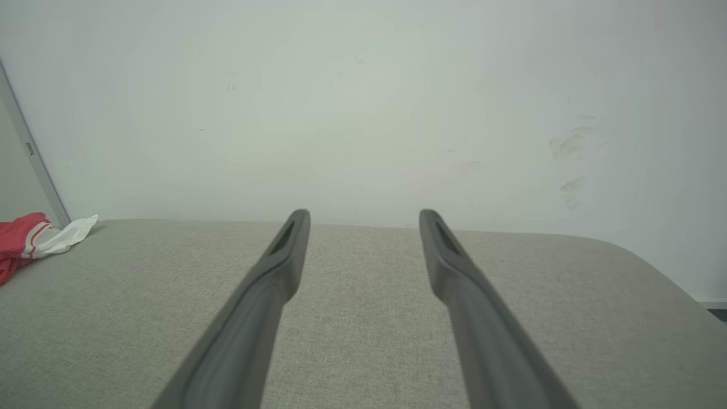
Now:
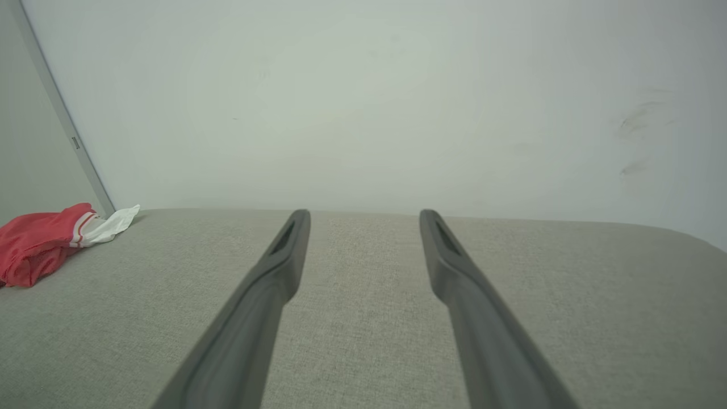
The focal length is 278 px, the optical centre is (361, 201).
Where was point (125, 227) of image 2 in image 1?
[81, 238]
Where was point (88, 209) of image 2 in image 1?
[42, 219]
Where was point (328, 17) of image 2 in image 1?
[296, 38]
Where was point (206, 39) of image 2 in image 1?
[174, 51]
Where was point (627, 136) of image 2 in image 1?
[565, 156]
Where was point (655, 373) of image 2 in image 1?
[571, 365]
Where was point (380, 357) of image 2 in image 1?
[332, 358]
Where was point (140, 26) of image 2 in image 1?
[106, 35]
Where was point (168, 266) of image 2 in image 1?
[126, 277]
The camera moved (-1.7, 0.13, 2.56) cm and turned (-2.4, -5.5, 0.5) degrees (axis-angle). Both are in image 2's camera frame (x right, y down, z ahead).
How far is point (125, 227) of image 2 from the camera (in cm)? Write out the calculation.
Match in image 1: (81, 238)
Lens distortion: too large to triangulate
Depth ≈ 52.3 cm
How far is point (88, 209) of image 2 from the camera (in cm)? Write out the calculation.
Match in image 1: (42, 219)
Lens distortion: too large to triangulate
Depth ≈ 53.9 cm
